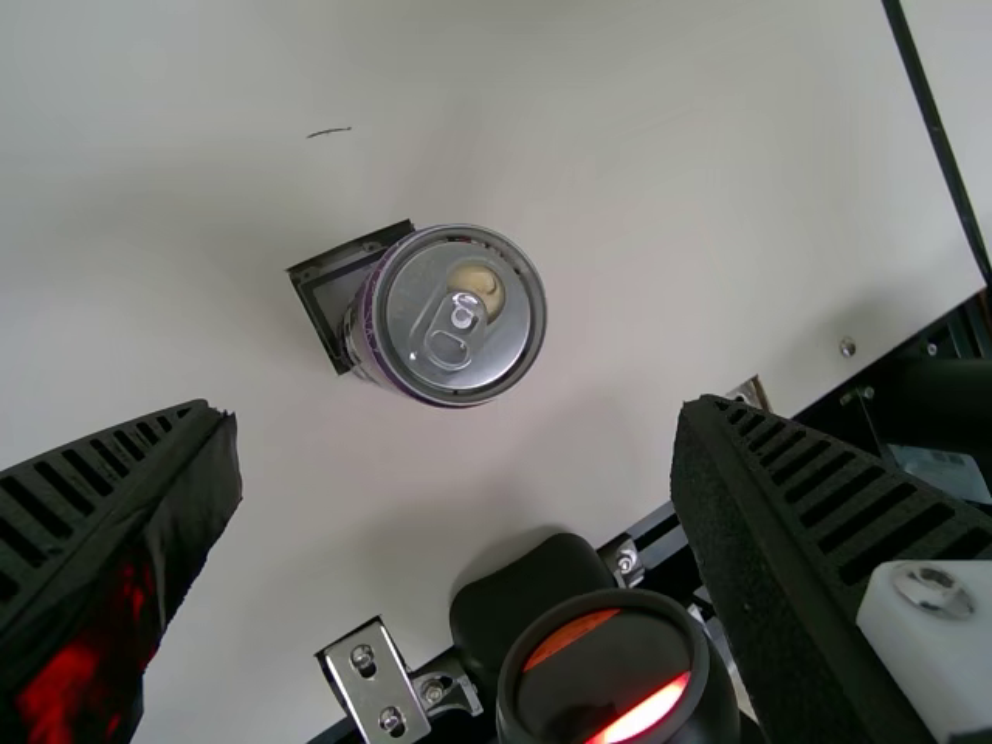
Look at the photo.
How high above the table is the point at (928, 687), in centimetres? about 28.5cm
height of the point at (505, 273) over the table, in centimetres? about 15.2cm
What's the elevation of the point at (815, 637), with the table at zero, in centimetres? about 27.5cm
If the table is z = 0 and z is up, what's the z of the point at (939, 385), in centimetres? about 3.4cm
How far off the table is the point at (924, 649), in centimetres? about 28.4cm
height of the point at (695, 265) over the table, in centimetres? about 0.0cm
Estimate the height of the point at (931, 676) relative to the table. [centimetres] about 28.5cm
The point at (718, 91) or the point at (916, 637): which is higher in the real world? the point at (916, 637)
